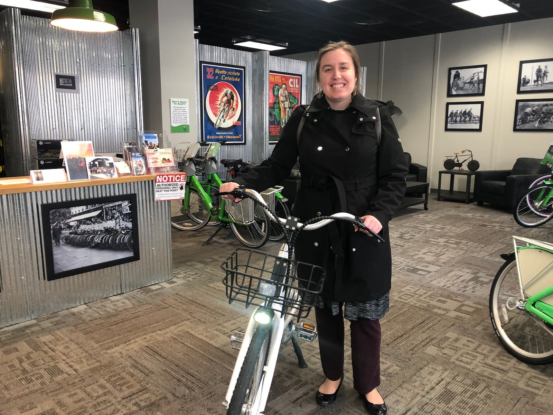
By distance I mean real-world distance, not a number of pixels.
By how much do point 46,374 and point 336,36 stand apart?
9122mm

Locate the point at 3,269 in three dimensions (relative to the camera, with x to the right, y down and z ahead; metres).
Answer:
(-1.72, 0.39, 2.71)

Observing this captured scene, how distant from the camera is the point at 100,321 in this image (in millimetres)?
2893

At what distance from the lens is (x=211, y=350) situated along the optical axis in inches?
100

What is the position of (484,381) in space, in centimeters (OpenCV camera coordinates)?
(109, 92, 227)

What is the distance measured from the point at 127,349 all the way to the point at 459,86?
26.4 ft

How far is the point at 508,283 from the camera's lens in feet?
8.64

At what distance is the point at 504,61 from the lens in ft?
25.7

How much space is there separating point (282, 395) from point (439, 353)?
103 cm

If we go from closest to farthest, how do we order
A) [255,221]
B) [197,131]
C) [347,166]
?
1. [347,166]
2. [255,221]
3. [197,131]

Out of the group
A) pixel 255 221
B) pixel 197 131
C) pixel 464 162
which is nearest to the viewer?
pixel 255 221

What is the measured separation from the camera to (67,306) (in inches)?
120

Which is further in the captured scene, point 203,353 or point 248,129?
point 248,129

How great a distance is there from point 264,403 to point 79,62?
472 cm

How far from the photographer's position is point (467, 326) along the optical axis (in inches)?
114

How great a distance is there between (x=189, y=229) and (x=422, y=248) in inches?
110

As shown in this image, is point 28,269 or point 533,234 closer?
point 28,269

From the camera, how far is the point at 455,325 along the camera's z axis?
2.93 m

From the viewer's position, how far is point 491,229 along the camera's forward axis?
5.72 metres

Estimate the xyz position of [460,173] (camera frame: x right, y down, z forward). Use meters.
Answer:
(3.29, -0.60, 7.70)

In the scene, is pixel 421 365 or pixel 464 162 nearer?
pixel 421 365

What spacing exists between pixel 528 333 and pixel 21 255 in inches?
129

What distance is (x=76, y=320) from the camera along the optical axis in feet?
9.52
